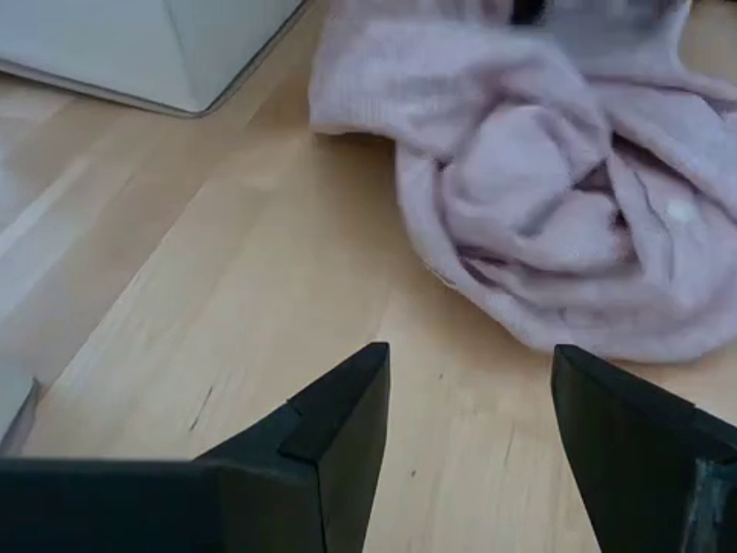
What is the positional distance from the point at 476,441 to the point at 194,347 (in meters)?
0.148

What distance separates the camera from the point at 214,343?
0.856 ft

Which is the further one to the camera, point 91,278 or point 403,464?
point 91,278

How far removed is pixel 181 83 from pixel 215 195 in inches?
3.58

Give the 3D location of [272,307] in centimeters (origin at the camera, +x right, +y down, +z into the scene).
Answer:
(-5.1, 1.7, 27.2)

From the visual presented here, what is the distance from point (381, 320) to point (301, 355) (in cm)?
4.5

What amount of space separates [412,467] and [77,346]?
0.181 m

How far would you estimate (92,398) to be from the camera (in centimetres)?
24.7

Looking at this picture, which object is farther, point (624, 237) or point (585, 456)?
point (624, 237)

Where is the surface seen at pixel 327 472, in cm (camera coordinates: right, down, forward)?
(-0.5, 2.5, 6.3)

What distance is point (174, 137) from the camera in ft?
1.196

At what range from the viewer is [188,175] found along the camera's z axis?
1.115 feet

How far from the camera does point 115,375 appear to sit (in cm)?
25.4

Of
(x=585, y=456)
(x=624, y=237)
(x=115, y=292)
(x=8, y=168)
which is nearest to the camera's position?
(x=585, y=456)

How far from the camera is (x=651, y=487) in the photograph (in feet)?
0.204

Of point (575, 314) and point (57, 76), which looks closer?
point (575, 314)

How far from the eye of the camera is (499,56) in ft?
0.754

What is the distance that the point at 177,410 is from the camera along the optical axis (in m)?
0.241

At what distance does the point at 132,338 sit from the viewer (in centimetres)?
26.6

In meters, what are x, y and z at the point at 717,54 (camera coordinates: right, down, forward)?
(0.307, -0.195, 0.410)

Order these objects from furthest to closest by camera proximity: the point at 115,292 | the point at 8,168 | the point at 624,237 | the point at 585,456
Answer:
1. the point at 8,168
2. the point at 115,292
3. the point at 624,237
4. the point at 585,456

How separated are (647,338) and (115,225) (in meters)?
0.306

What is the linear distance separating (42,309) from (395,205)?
20.4 centimetres
